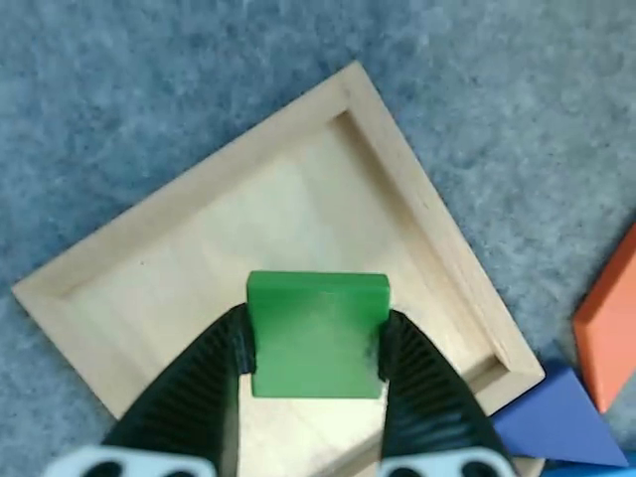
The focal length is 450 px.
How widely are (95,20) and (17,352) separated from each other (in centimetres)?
10.3

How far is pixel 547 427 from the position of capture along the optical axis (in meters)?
0.152

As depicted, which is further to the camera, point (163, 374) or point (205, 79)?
point (205, 79)

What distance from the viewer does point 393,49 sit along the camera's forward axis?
13.9cm

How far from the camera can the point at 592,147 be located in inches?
5.97

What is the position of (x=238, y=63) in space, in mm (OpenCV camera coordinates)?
(-27, -53, 135)

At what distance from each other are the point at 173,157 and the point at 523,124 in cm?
11.2

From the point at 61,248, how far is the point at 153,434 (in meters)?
0.083

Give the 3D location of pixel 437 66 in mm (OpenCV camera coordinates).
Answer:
(34, -54, 142)

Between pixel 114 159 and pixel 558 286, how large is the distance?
0.152 m

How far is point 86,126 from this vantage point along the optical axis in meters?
0.132

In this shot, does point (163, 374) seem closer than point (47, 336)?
Yes

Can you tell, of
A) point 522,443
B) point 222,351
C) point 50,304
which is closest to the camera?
point 222,351

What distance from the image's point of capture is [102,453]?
72 millimetres

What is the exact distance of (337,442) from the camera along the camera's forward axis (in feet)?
0.504

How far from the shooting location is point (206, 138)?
137 mm

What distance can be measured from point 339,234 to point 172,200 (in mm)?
51

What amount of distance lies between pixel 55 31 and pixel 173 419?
4.50 inches

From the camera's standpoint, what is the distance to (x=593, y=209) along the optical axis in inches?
6.09

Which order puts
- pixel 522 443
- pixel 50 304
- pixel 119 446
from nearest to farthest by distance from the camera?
pixel 119 446 < pixel 50 304 < pixel 522 443

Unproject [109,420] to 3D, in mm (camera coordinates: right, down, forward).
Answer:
(-71, 59, 146)

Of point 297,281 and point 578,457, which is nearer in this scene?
point 297,281

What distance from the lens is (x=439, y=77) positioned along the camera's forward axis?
0.467 ft
